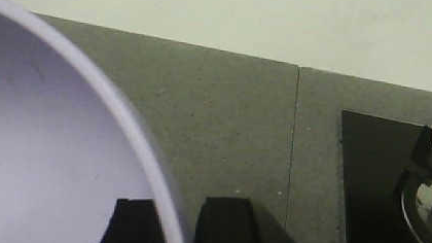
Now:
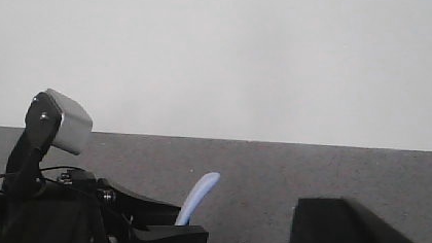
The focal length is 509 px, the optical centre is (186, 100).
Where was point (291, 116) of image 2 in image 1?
[170, 15]
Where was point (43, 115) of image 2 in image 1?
moved
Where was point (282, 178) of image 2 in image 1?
[155, 66]
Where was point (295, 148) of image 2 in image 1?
[169, 44]
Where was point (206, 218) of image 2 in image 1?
hidden
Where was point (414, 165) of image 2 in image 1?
[260, 69]
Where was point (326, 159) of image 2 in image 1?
[194, 56]
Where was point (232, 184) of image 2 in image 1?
[112, 66]
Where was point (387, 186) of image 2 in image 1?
[238, 82]
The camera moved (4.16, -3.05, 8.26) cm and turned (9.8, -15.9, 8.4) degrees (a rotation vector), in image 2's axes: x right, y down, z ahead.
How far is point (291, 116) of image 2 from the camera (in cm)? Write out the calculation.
In image 1: (170, 15)
Lens distortion: small
With the camera's turn undone = (170, 15) rotated by (-9.8, 15.9, -8.4) degrees = (307, 95)
Shift in y = 95 - 116 = -21 px
Pixels from centre = 95 - 100 = -5 px
Depth = (focal length * move down - pixels from centre * move ahead) / shift = (509 * (-3.05) - (-5) * 8.26) / (-21) = (-1552.45 - (-41.3)) / (-21) = -1511.15 / (-21) = 72.0 cm
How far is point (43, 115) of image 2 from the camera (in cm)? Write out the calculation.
In image 1: it moved, so can't triangulate
Estimated depth ~ 31.8 cm
